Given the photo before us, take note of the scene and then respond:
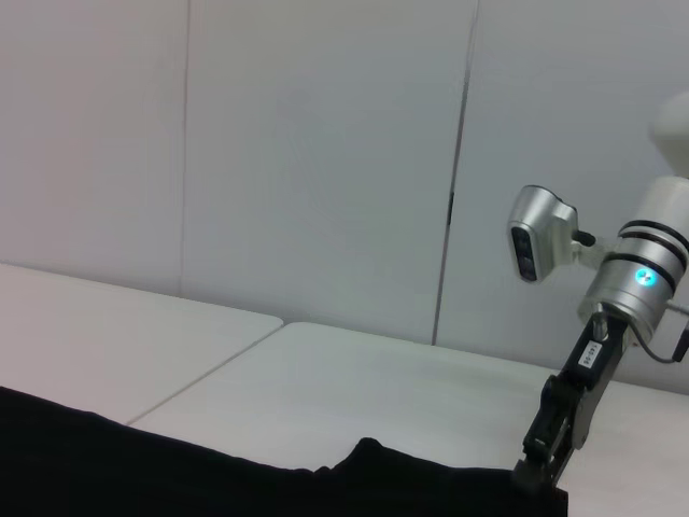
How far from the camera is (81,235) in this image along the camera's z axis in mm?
1019

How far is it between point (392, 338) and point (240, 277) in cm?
24.2

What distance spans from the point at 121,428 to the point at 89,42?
626 millimetres

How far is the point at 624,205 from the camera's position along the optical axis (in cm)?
77.5

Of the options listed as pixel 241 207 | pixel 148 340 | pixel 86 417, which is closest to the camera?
pixel 86 417

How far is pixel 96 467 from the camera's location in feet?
1.640

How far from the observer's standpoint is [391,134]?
2.779 feet

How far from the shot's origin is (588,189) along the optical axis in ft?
2.571

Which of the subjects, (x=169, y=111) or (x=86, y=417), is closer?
(x=86, y=417)

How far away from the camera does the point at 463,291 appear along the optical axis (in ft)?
2.808

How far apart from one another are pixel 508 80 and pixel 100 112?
58.0 centimetres

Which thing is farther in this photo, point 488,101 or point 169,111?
point 169,111

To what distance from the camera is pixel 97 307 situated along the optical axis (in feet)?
2.924

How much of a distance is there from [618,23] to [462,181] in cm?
24.4

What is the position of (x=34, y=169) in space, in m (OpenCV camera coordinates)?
(-0.464, -0.143, 1.017)

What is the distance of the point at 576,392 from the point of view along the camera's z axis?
485 mm

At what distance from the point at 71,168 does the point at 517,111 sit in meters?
0.653

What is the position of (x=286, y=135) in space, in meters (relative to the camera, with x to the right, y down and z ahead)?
(-0.069, -0.174, 0.893)

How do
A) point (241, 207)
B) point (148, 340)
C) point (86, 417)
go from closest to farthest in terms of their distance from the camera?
point (86, 417)
point (148, 340)
point (241, 207)

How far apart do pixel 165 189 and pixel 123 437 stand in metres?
0.497

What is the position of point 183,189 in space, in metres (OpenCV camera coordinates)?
(-0.224, -0.108, 0.957)

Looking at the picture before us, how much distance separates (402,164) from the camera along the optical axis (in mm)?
850

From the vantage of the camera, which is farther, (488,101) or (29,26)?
(29,26)
